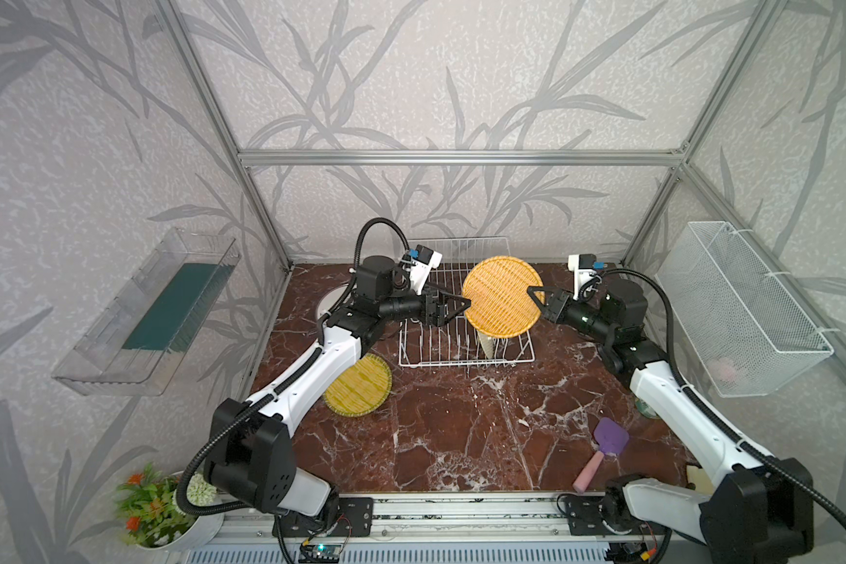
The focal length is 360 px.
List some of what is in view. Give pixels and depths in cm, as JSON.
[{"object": "white wire dish rack", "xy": [461, 346], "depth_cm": 102.8}, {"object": "purple pink spatula", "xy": [609, 437], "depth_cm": 85.6}]
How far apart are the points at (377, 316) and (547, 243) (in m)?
0.793
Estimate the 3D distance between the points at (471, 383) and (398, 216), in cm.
56.0
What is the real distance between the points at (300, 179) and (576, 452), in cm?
102.9
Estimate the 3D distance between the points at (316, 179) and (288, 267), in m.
0.367
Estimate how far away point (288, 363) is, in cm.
99.2
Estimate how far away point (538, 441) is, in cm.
86.0
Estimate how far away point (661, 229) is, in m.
1.107
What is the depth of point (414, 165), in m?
1.011
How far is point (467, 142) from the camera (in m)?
0.960
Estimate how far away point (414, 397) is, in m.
0.926
